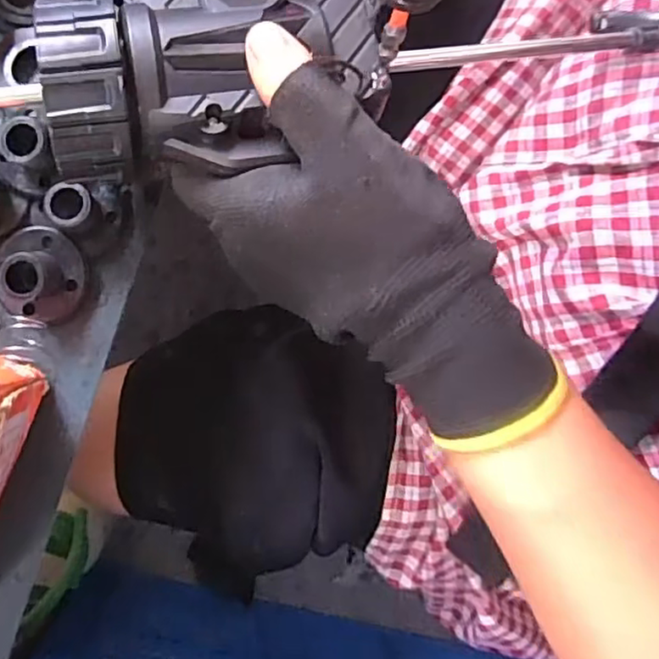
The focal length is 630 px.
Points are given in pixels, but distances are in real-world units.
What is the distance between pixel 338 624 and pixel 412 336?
0.716 m

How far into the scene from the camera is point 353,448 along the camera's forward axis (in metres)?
0.387

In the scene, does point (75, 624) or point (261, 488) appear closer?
point (261, 488)

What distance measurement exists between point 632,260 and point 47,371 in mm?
274

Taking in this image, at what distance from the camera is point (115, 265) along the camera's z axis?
0.278 meters

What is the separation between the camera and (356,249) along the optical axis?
203 mm

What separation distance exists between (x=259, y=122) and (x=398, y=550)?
0.290m

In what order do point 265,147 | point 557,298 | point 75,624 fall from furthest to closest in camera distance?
point 75,624 > point 557,298 > point 265,147

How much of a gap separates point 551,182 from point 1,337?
0.944ft

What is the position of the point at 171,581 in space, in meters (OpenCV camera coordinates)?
(-0.206, 0.306, 0.826)

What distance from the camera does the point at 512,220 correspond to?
1.165 ft

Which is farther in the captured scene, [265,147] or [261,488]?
[261,488]

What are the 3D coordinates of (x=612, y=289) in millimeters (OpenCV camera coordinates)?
(129, -23, 329)

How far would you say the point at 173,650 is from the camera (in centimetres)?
67.4

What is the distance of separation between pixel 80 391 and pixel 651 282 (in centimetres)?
26.6

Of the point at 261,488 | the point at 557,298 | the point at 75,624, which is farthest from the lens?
the point at 75,624

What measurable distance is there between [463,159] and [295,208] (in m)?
0.237

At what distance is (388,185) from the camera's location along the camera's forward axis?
20.0 cm

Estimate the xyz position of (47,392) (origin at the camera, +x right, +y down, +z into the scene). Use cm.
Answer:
(-12.6, 2.7, 26.9)

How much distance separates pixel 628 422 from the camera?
0.340 metres

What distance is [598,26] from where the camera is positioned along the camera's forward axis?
0.319 m

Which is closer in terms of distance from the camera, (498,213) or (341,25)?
(341,25)

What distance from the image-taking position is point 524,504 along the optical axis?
220mm
